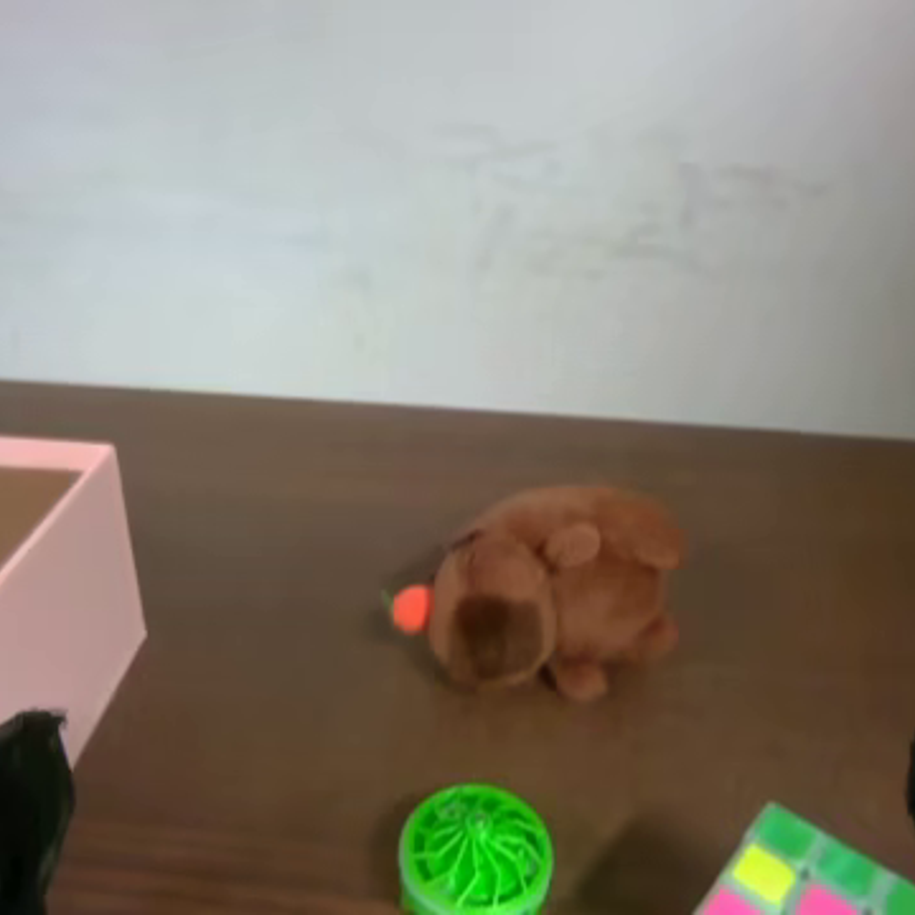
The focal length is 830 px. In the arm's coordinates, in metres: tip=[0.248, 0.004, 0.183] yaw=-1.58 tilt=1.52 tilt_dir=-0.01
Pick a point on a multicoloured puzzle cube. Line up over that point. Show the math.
Multicoloured puzzle cube: at (799, 875)
Spot straight below the gripper: below the image
Gap right in the image ≈ 0.104 m
Gap up in the image ≈ 0.089 m
Image right, in the arm's axes = (cos(yaw), sin(yaw)) = (cos(-1.58), sin(-1.58)) = (-0.009, -1.000)
Image up, in the arm's axes = (-sin(yaw), cos(yaw)) = (1.000, -0.009)
Move = gap right × image right + gap up × image up = 0.104 × (-0.009, -1.000) + 0.089 × (1.000, -0.009) = (0.088, -0.105) m
Goal = tip + move = (0.248, 0.004) + (0.088, -0.105) = (0.336, -0.101) m
Length of the move = √(0.088² + (-0.105)²) = 0.137 m
Lined up already (within 0.02 m)? 0.137 ≥ 0.02, so no
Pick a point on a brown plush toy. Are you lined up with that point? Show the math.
Brown plush toy: at (545, 596)
Spot straight below the gripper: below the image
Gap right in the image ≈ 0.039 m
Gap up in the image ≈ 0.216 m
Image right, in the arm's axes = (cos(yaw), sin(yaw)) = (cos(-1.58), sin(-1.58)) = (-0.009, -1.000)
Image up, in the arm's axes = (-sin(yaw), cos(yaw)) = (1.000, -0.009)
Move = gap right × image right + gap up × image up = 0.039 × (-0.009, -1.000) + 0.216 × (1.000, -0.009) = (0.216, -0.041) m
Goal = tip + move = (0.248, 0.004) + (0.216, -0.041) = (0.464, -0.037) m
Length of the move = √(0.216² + (-0.041)²) = 0.220 m
Lined up (within 0.02 m)? 0.220 ≥ 0.02, so no
